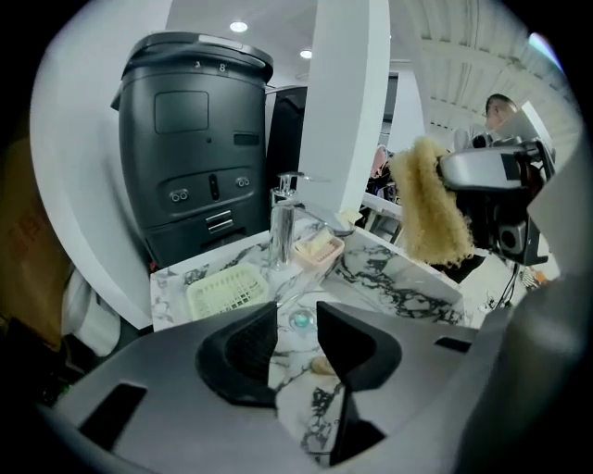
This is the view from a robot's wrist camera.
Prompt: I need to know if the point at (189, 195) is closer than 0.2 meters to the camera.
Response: No

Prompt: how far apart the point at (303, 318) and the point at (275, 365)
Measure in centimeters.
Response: Roughly 12.4 centimeters

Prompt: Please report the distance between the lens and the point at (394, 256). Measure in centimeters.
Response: Roughly 28.9 centimeters

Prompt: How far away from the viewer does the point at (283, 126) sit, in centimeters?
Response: Roughly 64.9 centimeters

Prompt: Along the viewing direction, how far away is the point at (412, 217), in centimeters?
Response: Roughly 8.4 centimeters

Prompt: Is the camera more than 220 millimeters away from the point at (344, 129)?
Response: Yes

